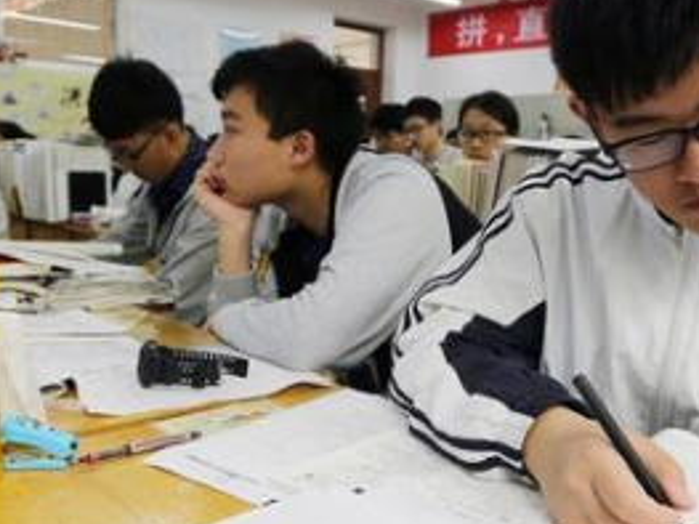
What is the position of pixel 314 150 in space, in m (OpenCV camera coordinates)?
(-0.06, -0.22, 1.56)

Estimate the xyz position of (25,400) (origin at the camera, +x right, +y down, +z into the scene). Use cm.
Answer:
(-37, 16, 94)

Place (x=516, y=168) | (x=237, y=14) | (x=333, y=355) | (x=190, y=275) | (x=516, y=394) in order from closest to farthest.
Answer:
(x=516, y=394) → (x=333, y=355) → (x=190, y=275) → (x=516, y=168) → (x=237, y=14)

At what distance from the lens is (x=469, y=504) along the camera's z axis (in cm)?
65

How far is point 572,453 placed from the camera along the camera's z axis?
0.61 meters

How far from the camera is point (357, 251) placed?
1321 mm

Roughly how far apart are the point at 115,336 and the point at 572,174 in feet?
2.59

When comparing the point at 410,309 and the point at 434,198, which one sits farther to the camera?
the point at 434,198

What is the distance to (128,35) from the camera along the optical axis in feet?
24.7

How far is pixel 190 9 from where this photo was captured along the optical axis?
784 centimetres

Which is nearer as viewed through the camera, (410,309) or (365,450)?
(365,450)

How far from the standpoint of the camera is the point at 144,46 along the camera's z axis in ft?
24.9

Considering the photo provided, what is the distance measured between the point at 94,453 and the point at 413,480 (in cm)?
34

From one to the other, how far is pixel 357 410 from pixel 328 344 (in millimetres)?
296

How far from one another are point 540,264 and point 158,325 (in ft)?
2.54

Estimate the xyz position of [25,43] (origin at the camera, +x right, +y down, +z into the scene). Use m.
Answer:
(-2.73, -1.86, 7.10)

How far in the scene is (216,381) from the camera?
3.49 ft

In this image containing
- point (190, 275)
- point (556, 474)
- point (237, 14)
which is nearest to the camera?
point (556, 474)

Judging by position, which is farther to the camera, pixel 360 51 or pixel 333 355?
pixel 360 51

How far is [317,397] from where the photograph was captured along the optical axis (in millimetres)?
1012

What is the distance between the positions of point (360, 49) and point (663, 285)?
29.7 feet

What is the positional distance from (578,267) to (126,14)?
727cm

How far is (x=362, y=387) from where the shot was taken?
4.74 ft
